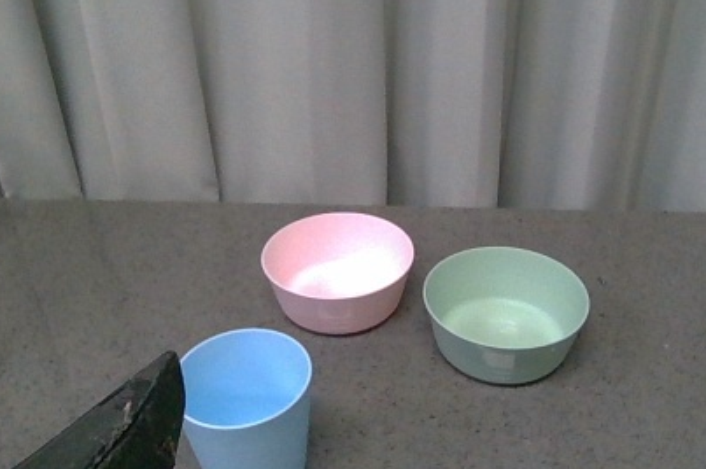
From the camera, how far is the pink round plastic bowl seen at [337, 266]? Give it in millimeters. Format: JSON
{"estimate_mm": 603}
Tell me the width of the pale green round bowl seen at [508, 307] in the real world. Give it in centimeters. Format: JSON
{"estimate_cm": 11.3}
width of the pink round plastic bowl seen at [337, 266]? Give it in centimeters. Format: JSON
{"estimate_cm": 11.2}
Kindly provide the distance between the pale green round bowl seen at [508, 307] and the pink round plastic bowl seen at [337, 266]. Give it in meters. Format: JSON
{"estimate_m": 0.152}
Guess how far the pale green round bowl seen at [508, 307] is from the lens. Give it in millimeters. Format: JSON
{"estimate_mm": 551}
